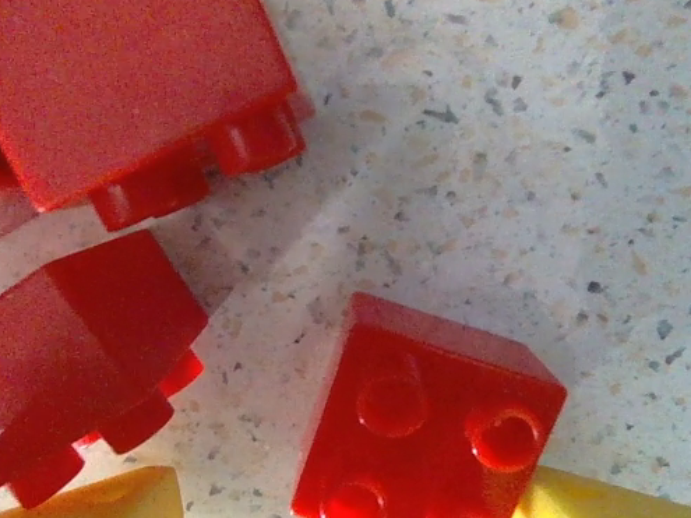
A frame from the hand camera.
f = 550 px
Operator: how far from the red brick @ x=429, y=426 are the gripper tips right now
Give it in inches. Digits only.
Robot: 1.0
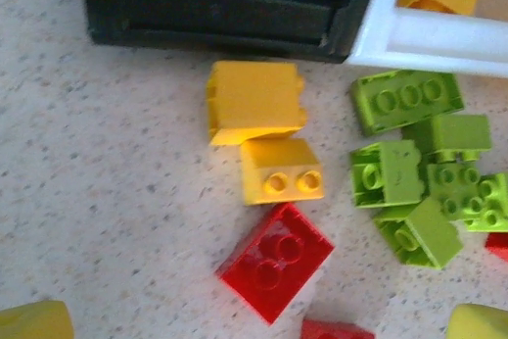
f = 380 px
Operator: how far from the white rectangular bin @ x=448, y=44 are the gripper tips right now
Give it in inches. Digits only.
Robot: 6.9
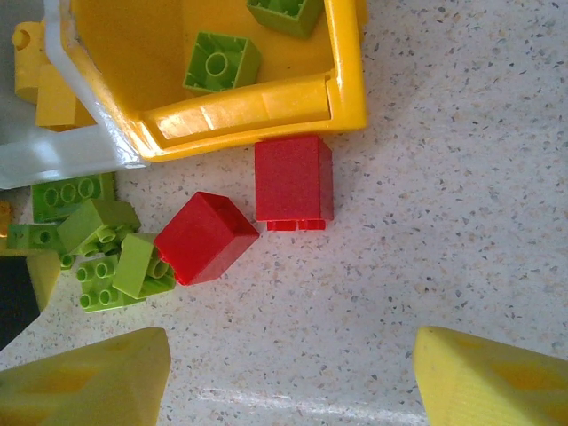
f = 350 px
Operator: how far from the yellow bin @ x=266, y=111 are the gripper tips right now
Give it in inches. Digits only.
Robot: 4.2
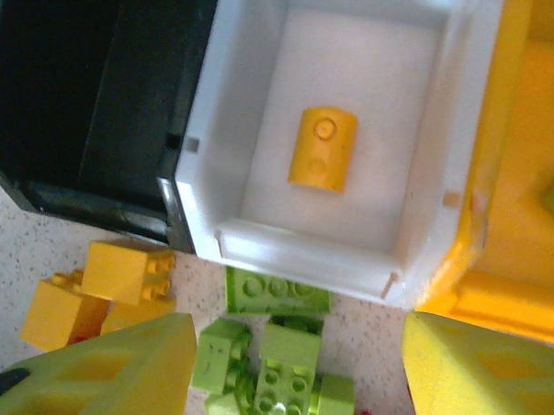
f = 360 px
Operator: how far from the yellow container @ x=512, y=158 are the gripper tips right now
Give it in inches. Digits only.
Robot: 7.2
